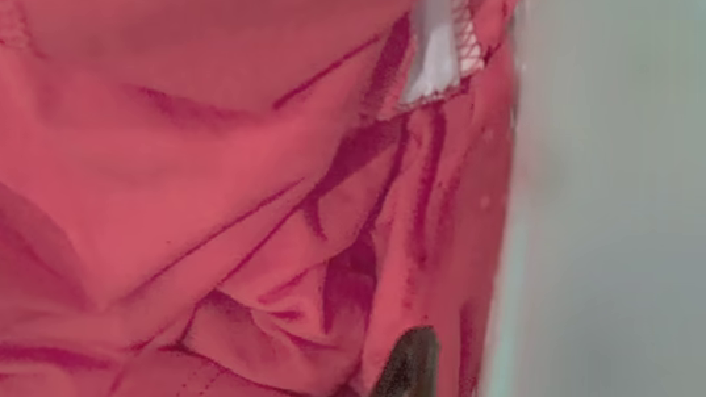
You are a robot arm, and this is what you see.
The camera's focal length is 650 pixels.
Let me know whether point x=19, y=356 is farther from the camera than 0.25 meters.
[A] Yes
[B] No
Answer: B
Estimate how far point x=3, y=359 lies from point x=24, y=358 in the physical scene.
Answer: 0.005 meters
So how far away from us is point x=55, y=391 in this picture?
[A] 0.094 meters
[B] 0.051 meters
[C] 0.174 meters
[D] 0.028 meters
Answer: C
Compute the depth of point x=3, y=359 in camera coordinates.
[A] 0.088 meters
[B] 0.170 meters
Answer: B
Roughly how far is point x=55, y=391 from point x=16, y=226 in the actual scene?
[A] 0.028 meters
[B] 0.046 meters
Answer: B
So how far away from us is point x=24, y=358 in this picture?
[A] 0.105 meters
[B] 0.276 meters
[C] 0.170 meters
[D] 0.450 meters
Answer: C
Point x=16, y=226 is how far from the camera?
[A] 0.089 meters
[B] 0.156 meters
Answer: B
